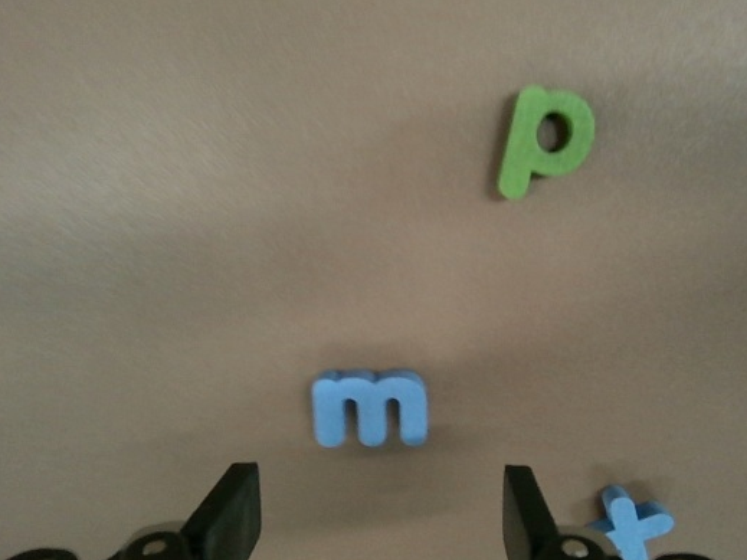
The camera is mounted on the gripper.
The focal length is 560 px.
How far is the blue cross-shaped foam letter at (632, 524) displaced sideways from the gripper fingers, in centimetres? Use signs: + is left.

-8.5

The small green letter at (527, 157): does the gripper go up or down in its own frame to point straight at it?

up

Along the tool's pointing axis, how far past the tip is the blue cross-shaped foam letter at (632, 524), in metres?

0.025

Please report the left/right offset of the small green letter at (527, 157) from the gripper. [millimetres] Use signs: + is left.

-43

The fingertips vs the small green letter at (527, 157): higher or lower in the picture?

lower

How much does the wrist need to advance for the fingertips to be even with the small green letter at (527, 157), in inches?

0.3

